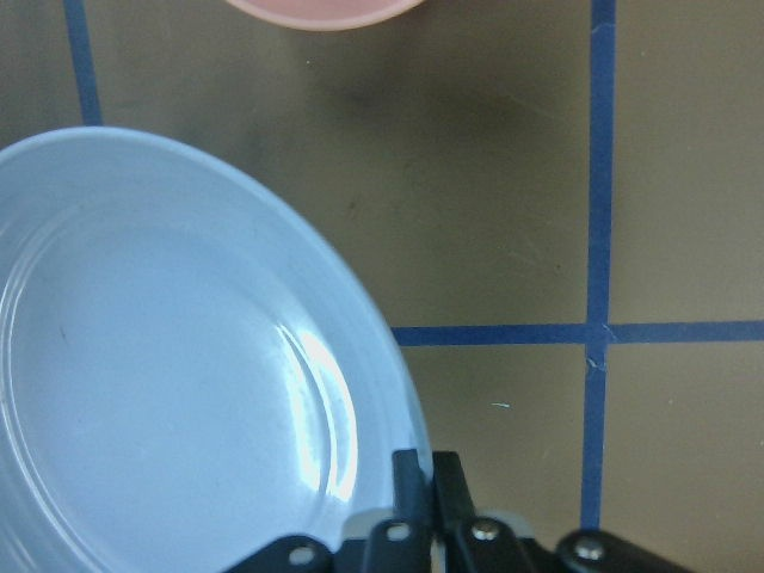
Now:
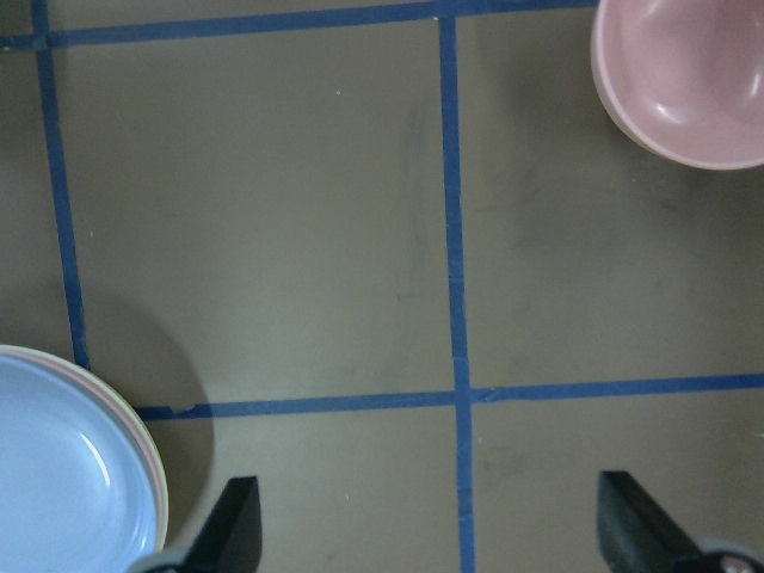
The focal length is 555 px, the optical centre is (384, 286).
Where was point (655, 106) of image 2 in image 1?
out of view
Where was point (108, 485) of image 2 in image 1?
out of view
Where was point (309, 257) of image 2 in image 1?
out of view
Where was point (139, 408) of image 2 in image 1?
out of view
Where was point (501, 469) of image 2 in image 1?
hidden
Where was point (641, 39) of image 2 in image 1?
out of view
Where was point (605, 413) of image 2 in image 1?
hidden
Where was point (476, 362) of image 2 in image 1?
hidden
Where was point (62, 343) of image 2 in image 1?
out of view
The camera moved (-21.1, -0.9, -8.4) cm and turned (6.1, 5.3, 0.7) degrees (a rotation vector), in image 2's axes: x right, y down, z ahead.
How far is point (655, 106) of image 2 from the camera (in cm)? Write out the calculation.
Same point in image 1: out of view, so can't triangulate
Depth by eye ≈ 32.5 cm
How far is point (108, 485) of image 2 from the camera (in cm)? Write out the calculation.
Same point in image 1: out of view, so can't triangulate
Depth by eye ≈ 36.7 cm
